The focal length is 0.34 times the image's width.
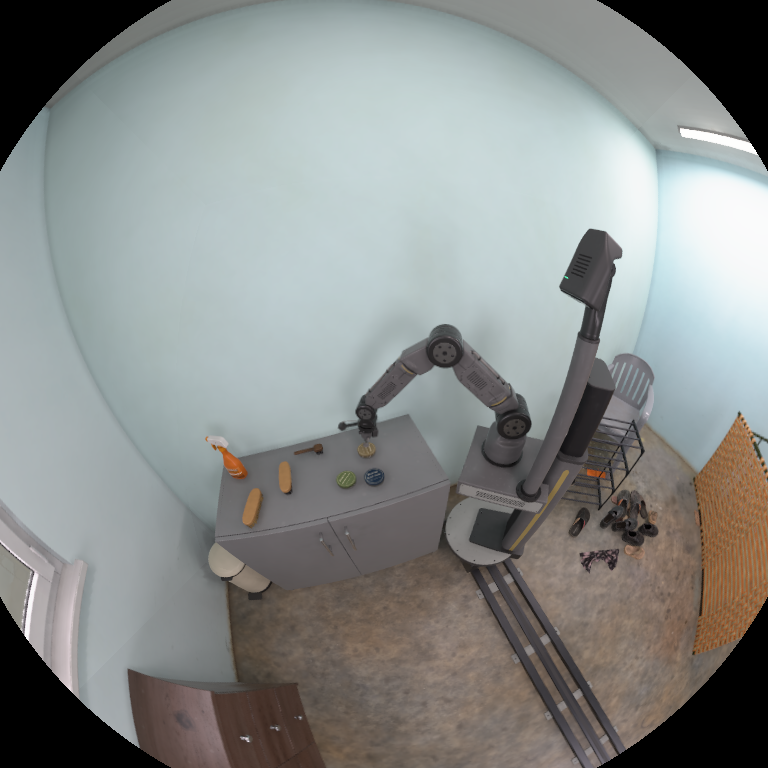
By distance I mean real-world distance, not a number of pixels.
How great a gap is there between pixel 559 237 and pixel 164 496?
2.388 meters

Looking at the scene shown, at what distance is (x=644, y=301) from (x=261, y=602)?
12.428ft

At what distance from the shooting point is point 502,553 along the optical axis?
1.058 m

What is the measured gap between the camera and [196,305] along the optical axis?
697 mm

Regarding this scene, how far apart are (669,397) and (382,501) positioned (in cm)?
283.4

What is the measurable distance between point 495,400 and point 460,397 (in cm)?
56.2

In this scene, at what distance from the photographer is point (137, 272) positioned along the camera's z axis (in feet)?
1.808

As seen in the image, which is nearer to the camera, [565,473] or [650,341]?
[565,473]

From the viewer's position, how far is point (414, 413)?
1.236 m

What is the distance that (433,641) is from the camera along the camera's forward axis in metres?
0.881

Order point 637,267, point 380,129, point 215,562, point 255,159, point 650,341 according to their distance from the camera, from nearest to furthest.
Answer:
point 255,159 < point 380,129 < point 215,562 < point 637,267 < point 650,341

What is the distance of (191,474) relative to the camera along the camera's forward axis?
3.349 ft

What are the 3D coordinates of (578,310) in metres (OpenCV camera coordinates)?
(1.172, -0.443, 1.253)

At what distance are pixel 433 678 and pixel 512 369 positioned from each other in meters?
1.700

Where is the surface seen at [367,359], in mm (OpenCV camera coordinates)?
(-63, -94, 1011)

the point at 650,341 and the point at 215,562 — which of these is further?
the point at 650,341

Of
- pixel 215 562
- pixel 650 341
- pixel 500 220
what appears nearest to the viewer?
pixel 500 220

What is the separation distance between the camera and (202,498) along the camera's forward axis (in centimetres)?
111.9

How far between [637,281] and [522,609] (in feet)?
8.195

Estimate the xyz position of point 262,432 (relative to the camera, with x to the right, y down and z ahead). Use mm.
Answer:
(-516, 206, 1031)

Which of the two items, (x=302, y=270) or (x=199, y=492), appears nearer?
(x=302, y=270)

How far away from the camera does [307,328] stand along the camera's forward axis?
2.867ft

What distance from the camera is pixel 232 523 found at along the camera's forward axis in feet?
2.531
